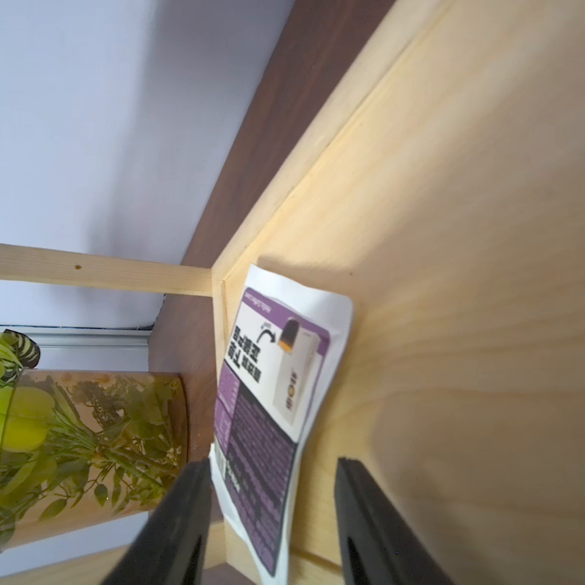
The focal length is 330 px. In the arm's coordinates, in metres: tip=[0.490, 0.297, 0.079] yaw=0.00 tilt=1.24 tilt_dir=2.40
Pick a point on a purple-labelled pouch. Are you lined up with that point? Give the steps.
Purple-labelled pouch: pixel (272, 384)
Going straight down, the gripper lands at: (356, 468)
Error right in the image ≈ -0.035 m
Error up in the image ≈ 0.025 m
Image right, in the arm's axes = (cos(yaw), sin(yaw)) = (cos(0.00), sin(0.00)) = (1.000, 0.000)
Image up, in the arm's axes = (-sin(yaw), cos(yaw)) = (0.000, 1.000)
Move = error right × image right + error up × image up = -0.035 × (1.000, 0.000) + 0.025 × (0.000, 1.000) = (-0.035, 0.025) m
Target = tip + move = (0.490, 0.297) + (-0.035, 0.025) = (0.455, 0.322) m
Distance to move = √((-0.035)² + 0.025²) = 0.043 m
Lined up (within 0.02 m)? 0.043 ≥ 0.02, so no
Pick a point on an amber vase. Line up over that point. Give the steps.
Amber vase: pixel (90, 445)
Going straight down, the gripper lands at: (356, 468)
Error right in the image ≈ -0.276 m
Error up in the image ≈ -0.033 m (measured in the arm's xy plane; from this camera angle, the point appears above the landing spot)
Image right, in the arm's axes = (cos(yaw), sin(yaw)) = (cos(0.00), sin(0.00)) = (1.000, 0.000)
Image up, in the arm's axes = (-sin(yaw), cos(yaw)) = (0.000, 1.000)
Move = error right × image right + error up × image up = -0.276 × (1.000, 0.000) + (-0.033) × (0.000, 1.000) = (-0.276, -0.033) m
Target = tip + move = (0.490, 0.297) + (-0.276, -0.033) = (0.214, 0.264) m
Distance to move = √((-0.276)² + (-0.033)²) = 0.278 m
Lined up before moving (within 0.02 m)? 0.278 ≥ 0.02, so no
